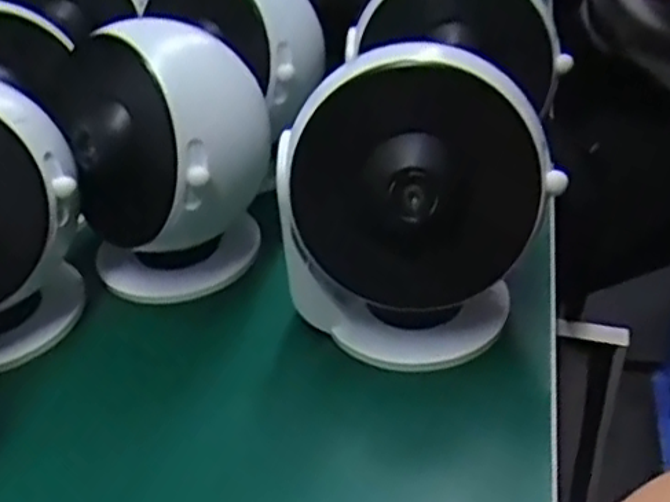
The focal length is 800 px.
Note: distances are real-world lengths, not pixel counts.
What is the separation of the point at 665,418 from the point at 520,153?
0.689 meters

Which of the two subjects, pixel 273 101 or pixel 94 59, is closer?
pixel 94 59

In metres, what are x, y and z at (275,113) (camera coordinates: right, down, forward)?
(-0.032, -0.075, 0.433)

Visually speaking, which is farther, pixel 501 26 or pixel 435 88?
pixel 501 26

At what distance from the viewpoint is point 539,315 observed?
1.228 feet

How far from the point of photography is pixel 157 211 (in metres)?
0.352

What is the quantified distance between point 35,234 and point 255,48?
15.2cm

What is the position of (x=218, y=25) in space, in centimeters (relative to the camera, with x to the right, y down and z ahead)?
(-6.2, -12.0, 42.2)

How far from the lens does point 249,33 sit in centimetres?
41.5

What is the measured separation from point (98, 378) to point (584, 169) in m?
0.512

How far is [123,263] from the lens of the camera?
407 millimetres

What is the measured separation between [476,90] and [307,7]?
0.574 feet

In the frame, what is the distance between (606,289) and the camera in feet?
3.060

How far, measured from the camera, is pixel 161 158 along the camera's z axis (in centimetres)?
34.2

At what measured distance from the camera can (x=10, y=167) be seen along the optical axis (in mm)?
329

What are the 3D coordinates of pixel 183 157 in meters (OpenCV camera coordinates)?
(-0.064, -0.039, 0.336)

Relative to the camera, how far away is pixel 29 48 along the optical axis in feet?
1.350

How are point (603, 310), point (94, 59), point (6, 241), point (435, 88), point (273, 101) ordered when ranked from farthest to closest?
1. point (603, 310)
2. point (273, 101)
3. point (94, 59)
4. point (6, 241)
5. point (435, 88)

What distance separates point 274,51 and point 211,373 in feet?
0.550

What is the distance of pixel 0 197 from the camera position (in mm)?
331

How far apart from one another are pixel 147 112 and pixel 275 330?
11.3cm

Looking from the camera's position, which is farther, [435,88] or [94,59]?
[94,59]

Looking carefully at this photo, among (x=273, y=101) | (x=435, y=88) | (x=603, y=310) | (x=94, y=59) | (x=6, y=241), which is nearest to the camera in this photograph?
(x=435, y=88)
